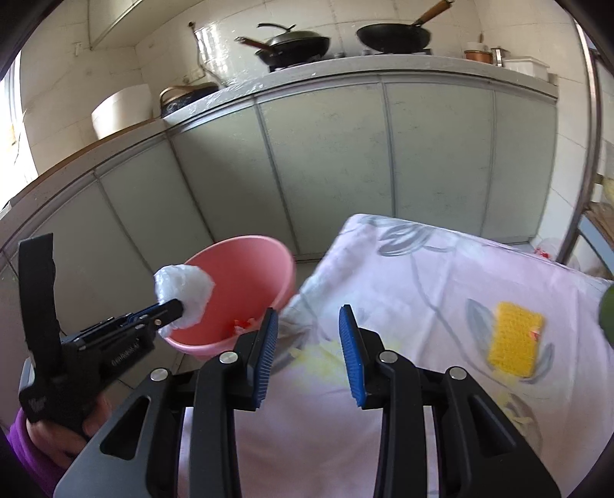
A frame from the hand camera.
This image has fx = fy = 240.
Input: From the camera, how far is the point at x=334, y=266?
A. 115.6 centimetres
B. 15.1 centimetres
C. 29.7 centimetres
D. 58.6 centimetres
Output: C. 29.7 centimetres
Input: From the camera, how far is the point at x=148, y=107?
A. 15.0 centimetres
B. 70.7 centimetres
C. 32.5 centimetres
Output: B. 70.7 centimetres
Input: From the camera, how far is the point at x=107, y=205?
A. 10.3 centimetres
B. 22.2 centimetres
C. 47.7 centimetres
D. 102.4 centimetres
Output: C. 47.7 centimetres
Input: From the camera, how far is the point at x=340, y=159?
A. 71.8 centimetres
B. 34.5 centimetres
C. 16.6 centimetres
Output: A. 71.8 centimetres
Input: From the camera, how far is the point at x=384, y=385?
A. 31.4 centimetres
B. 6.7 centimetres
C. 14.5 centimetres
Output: B. 6.7 centimetres
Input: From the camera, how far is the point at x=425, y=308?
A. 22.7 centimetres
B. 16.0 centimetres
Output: A. 22.7 centimetres
